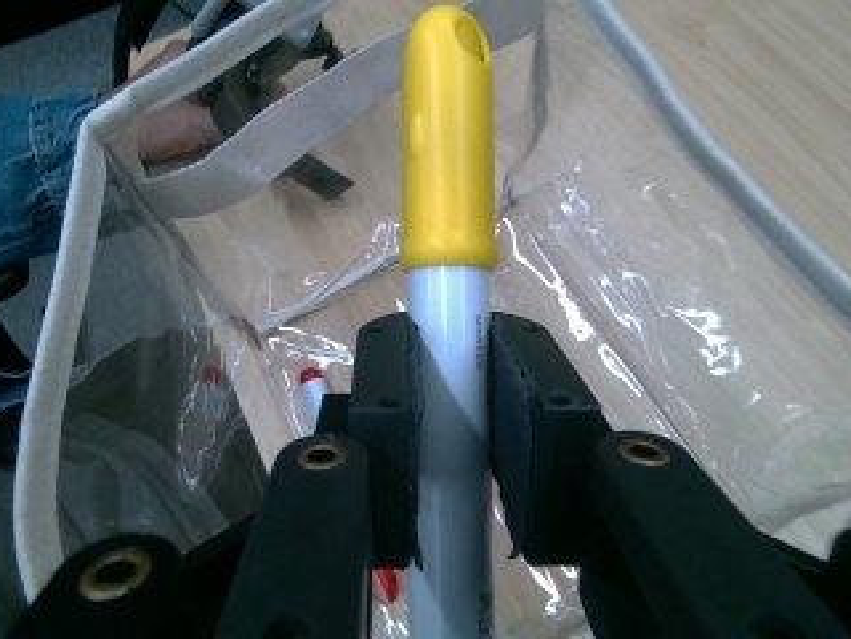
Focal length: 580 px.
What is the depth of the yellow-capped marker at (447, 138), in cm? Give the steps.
Real size ≈ 1.8 cm
Edges: (405, 138), (490, 138)
Apparent size = 490 − 405 = 85 px
Distance = focal length × real size / apparent size = 580 × 1.8 / 85 = 12.3 cm
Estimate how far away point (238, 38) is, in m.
0.18
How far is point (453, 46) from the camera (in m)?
0.12
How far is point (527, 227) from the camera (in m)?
0.38
